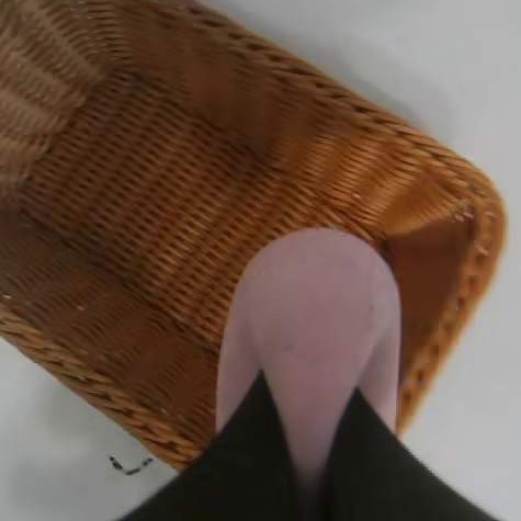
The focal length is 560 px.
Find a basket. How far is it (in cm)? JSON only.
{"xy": [136, 143], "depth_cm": 35.2}
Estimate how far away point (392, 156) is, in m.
0.294
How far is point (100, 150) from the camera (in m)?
0.352
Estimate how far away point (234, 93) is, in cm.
31.4
